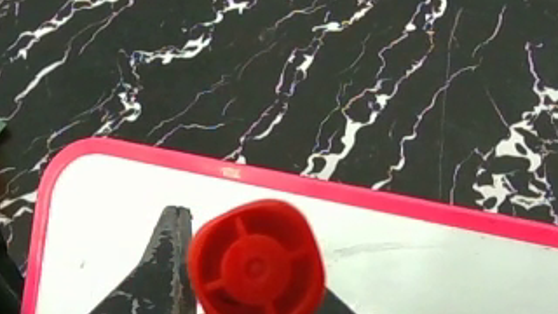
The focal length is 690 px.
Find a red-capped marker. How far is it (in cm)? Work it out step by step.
Pixel: (257, 274)
Edge pixels: (198, 303), (316, 244)
Apparent size = √((316 - 198)² + (303 - 244)²) = 132 px
Real size ≈ 1.7 cm
Depth = focal length × real size / apparent size = 690 × 1.7 / 132 = 8.9 cm
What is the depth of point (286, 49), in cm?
50.5
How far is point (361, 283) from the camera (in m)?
0.208
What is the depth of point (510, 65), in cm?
45.2
